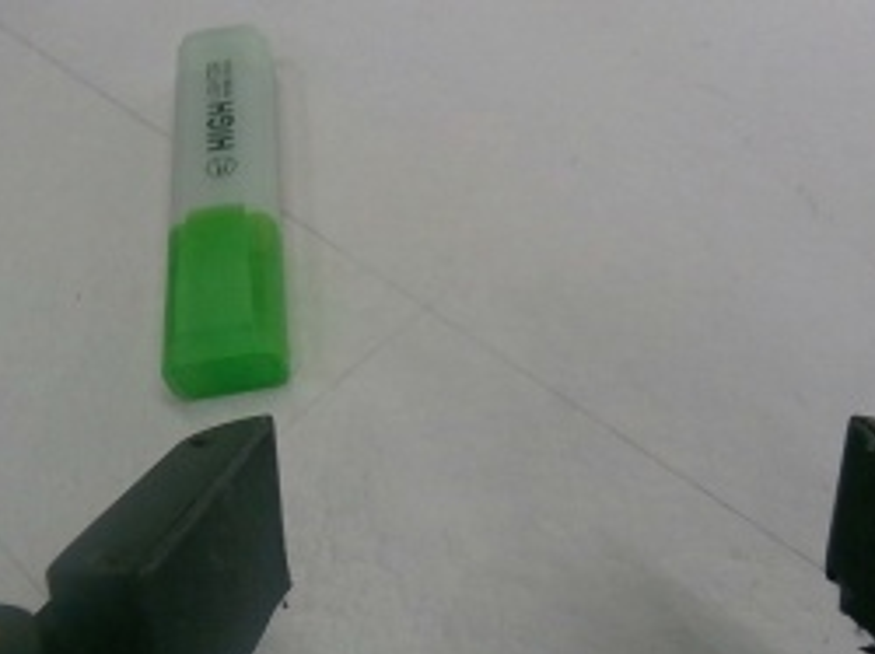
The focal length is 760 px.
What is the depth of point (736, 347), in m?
0.163
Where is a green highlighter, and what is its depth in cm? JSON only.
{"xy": [225, 285], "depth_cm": 15.5}
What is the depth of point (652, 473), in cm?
14.7
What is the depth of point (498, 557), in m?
0.138
